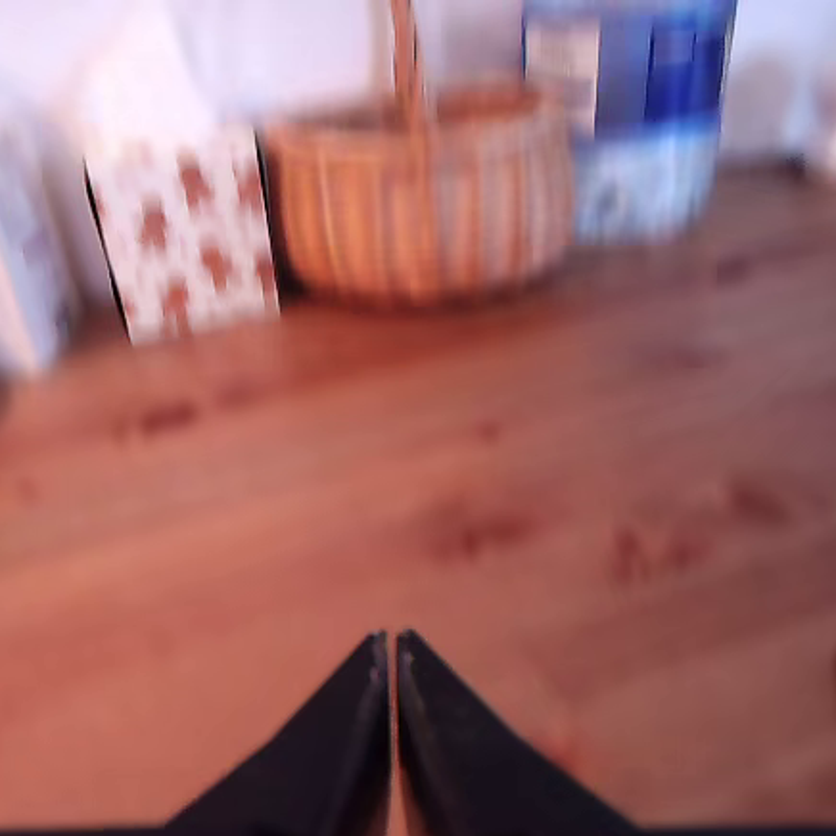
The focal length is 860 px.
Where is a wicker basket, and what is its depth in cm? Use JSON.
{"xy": [407, 202], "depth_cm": 57.1}
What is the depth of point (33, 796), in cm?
31.1
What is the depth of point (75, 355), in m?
0.620
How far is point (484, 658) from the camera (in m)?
0.343
